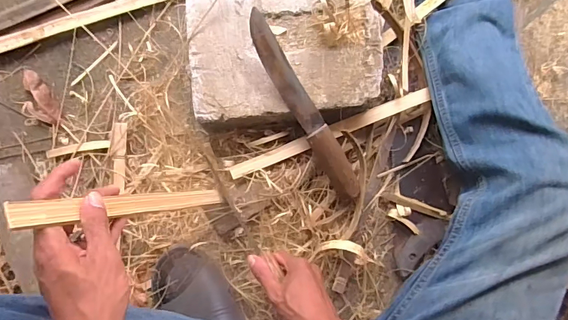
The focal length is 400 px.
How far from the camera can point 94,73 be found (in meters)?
0.649

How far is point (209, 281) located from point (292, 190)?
7.13 inches

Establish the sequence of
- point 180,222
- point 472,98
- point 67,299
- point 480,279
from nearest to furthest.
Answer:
point 67,299
point 480,279
point 472,98
point 180,222

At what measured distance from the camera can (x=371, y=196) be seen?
643mm

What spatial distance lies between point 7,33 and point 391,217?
675 millimetres

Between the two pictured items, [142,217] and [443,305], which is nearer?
[443,305]

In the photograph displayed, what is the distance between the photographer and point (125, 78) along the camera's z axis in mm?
647

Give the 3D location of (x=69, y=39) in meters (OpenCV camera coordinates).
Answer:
(-0.348, -0.196, 0.638)

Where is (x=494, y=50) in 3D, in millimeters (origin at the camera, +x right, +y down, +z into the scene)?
(315, -164, 593)

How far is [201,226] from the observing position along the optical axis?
62.8 centimetres

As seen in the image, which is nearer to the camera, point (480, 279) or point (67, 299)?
point (67, 299)

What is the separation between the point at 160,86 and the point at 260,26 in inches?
8.60

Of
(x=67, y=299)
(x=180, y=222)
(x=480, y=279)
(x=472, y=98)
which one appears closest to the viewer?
(x=67, y=299)

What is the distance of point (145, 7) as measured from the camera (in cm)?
65.6

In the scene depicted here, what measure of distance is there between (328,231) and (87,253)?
38.5 centimetres

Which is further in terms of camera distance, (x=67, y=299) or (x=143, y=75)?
(x=143, y=75)

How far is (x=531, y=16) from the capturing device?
2.377 ft

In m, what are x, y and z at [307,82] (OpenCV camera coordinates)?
(0.035, -0.112, 0.577)

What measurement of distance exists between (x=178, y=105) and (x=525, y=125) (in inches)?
19.94

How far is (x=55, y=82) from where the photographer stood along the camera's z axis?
63.7cm

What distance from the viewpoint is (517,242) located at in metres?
0.448

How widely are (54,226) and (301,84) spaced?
361mm

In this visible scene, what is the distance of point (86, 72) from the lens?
64.7 centimetres
